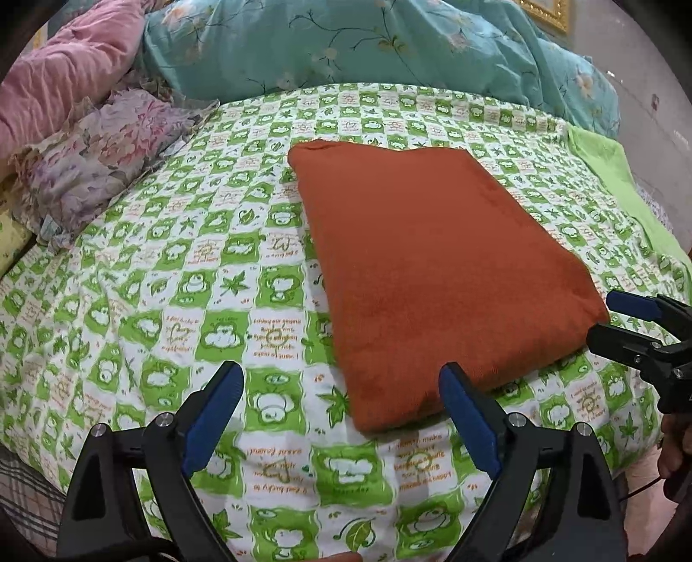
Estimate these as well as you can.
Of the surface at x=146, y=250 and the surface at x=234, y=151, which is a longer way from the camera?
surface at x=234, y=151
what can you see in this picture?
there's a rust-orange cloth, a green and white printed sheet, a teal floral quilt, some pillows, black grippers with blue pads, and part of a gold frame.
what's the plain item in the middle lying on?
it's lying on a patterned sheet spread over a bed.
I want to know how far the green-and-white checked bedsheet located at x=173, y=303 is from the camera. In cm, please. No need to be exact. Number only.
20
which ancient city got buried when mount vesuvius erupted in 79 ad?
pompeii was buried by that eruption, along with nearby herculaneum.
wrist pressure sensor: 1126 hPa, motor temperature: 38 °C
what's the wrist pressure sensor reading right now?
1126 hPa
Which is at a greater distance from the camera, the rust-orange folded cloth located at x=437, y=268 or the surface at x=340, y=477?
rust-orange folded cloth located at x=437, y=268
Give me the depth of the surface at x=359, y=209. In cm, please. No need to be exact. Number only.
22
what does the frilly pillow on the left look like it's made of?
some kind of soft fabric
